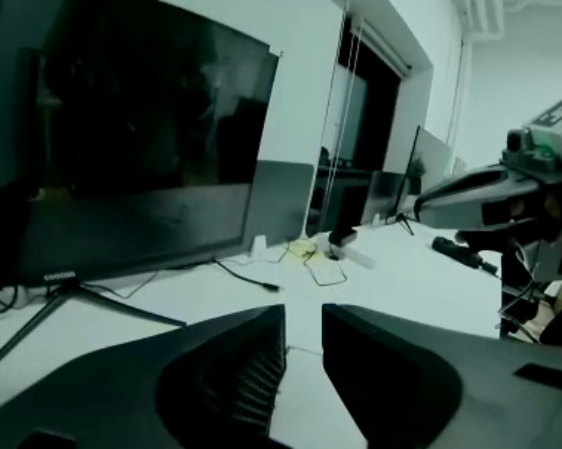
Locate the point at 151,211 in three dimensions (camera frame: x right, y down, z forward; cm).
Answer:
(-18.9, -1.7, 30.8)

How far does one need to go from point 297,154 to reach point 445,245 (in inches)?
28.03

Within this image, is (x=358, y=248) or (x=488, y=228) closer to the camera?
(x=488, y=228)

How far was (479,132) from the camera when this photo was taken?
2057 millimetres

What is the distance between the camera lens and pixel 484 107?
1.922m

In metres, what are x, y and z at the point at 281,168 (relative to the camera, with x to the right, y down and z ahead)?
(-0.001, -0.140, 0.546)

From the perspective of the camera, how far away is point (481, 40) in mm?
1577

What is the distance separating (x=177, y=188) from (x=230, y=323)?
28.8cm

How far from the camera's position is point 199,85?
0.265 metres

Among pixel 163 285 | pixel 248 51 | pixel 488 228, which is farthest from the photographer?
pixel 163 285

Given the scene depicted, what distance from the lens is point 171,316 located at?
0.374m

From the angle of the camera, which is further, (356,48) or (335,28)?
(356,48)

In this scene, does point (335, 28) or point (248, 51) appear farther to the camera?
point (335, 28)

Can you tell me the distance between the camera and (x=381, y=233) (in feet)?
3.006

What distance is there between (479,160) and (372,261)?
2.866 metres

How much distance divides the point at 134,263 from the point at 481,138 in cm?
343.5

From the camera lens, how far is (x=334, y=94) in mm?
1166

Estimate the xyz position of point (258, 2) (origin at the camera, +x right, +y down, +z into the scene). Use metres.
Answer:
(-0.089, -0.698, 0.514)

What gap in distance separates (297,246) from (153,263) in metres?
0.440

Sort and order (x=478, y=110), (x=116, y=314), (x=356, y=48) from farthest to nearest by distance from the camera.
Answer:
(x=478, y=110)
(x=356, y=48)
(x=116, y=314)

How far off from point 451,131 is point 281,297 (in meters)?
2.932

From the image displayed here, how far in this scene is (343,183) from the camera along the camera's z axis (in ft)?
4.419

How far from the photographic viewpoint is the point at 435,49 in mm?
1146
